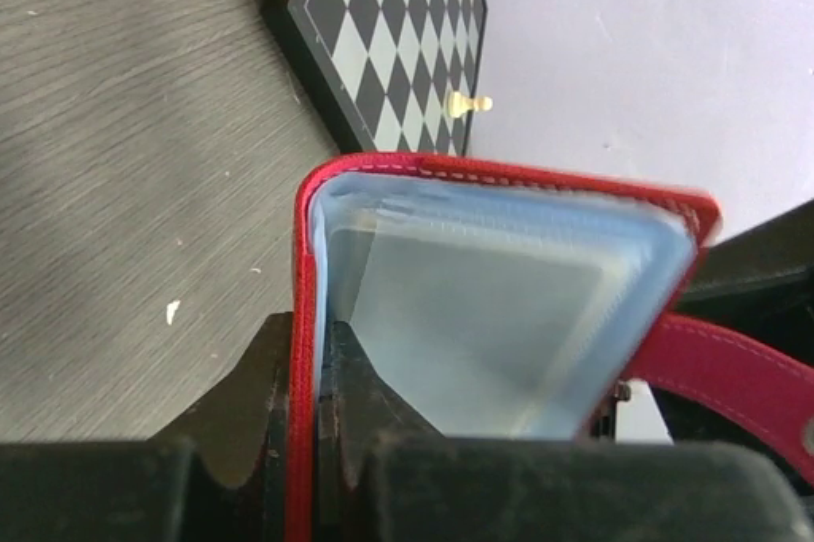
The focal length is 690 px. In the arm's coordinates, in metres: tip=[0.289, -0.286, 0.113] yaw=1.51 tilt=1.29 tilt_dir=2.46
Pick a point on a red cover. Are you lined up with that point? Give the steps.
Red cover: pixel (705, 361)
Going straight down, the gripper lands at: (300, 327)
Gap right in the picture ~ 0.048 m
Gap up in the picture ~ -0.009 m
Picture right, in the arm's axes = (cos(yaw), sin(yaw)) = (cos(1.51), sin(1.51)) = (0.061, 0.998)
Picture up, in the arm's axes = (-sin(yaw), cos(yaw)) = (-0.998, 0.061)
Move = gap right * picture right + gap up * picture up = 0.048 * (0.061, 0.998) + (-0.009) * (-0.998, 0.061) = (0.012, 0.047) m
Goal = tip + move = (0.289, -0.286) + (0.012, 0.047) = (0.301, -0.239) m
Length of the move = sqrt(0.012**2 + 0.047**2) = 0.049 m
Lined up (within 0.02 m)? 0.049 >= 0.02, so no
